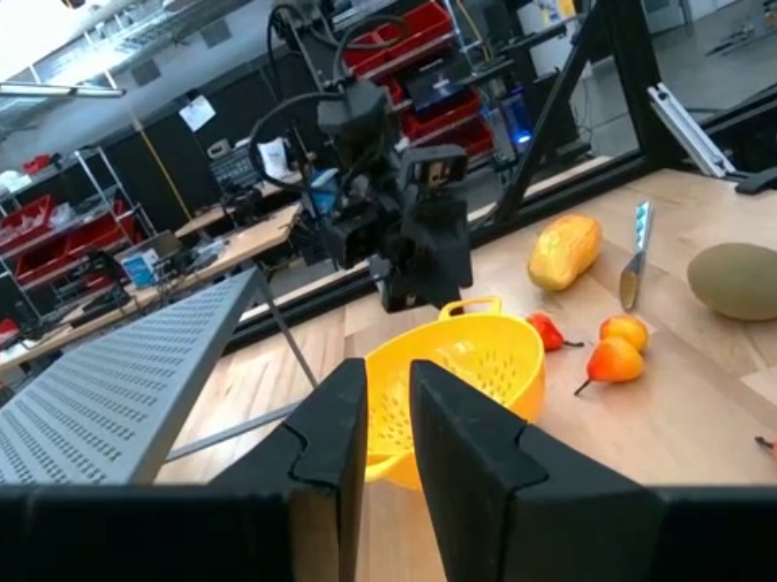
Question: The yellow colander is the destination. Which way should the olive-green oval fruit at pixel (747, 282) be pushed: left or right?
Answer: left

Question: With a forward move of 50 cm, do the fingertips end up short of where they'd be level with the olive-green oval fruit at pixel (747, 282)? Yes or no?
Answer: no

